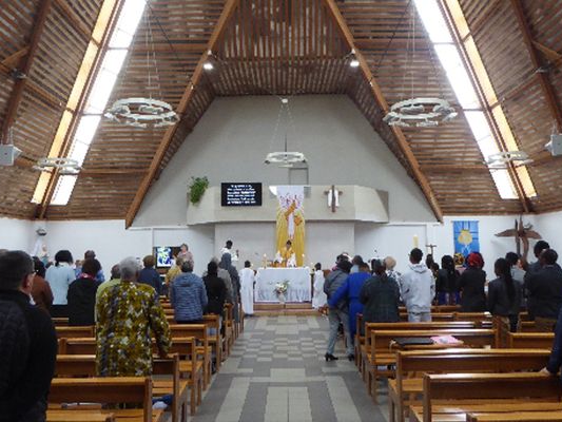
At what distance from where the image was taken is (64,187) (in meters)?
17.8

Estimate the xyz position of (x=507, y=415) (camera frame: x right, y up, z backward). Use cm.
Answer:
(103, -93, -245)

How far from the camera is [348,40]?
548 inches

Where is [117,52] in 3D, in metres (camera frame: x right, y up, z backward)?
(-4.32, 4.20, -14.28)

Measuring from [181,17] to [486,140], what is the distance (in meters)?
9.56

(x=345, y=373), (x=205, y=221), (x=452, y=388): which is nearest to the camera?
(x=452, y=388)

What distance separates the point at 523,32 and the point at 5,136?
1234 cm

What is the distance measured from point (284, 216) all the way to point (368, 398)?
1126 cm

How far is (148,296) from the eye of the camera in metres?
3.80

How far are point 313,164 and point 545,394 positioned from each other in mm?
15474

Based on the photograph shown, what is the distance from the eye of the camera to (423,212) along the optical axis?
1817cm

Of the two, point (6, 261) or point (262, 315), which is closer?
point (6, 261)

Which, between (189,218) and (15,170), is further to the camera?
(189,218)

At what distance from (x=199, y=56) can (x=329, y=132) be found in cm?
585

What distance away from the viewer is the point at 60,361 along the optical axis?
413cm

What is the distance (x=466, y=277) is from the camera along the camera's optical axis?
23.7ft

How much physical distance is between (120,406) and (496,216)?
16442 millimetres

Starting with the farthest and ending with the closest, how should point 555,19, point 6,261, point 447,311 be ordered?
1. point 555,19
2. point 447,311
3. point 6,261

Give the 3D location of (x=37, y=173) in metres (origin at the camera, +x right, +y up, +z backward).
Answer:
(-7.25, 1.11, -16.07)

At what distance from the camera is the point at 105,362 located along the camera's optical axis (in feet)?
12.3

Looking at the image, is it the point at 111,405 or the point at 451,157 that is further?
the point at 451,157

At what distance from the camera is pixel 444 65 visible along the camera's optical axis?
14.5 meters

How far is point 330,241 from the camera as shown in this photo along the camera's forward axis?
57.2 feet
